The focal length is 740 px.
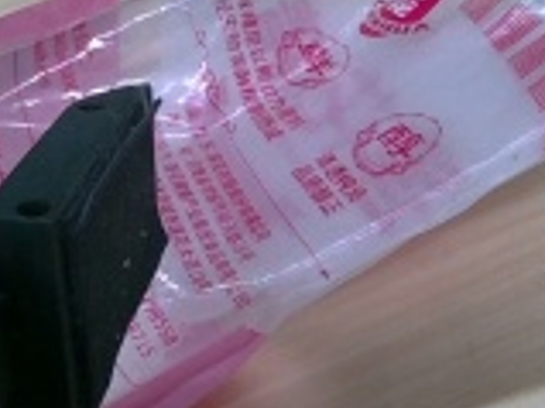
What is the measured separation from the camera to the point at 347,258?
0.476 feet

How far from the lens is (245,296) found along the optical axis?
0.14 meters

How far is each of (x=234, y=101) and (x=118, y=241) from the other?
0.290 ft

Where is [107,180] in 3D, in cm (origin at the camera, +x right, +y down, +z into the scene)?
(-1.8, -0.3, 8.3)

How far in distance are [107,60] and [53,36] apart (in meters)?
0.02

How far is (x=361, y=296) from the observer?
0.18 m

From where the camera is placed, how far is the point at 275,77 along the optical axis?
17.1 centimetres

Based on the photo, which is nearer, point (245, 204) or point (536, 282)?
point (245, 204)

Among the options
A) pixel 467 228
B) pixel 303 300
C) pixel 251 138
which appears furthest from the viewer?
pixel 467 228

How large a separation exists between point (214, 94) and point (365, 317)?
0.06m

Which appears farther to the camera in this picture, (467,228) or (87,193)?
(467,228)

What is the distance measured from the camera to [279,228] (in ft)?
0.49

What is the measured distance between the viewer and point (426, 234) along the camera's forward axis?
0.627 ft

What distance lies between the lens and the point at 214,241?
0.15 meters

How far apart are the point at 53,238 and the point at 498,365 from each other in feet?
0.41

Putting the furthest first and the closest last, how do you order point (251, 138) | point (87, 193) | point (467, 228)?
point (467, 228)
point (251, 138)
point (87, 193)

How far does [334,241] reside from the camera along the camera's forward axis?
14.5 centimetres

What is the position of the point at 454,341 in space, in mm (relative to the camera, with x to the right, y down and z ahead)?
(43, 32, 175)

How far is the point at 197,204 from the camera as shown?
158mm

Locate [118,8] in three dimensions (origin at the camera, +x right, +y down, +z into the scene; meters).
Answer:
(-0.038, -0.049, 0.183)

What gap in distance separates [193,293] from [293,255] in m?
0.02

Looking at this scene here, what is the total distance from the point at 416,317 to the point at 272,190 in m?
0.05
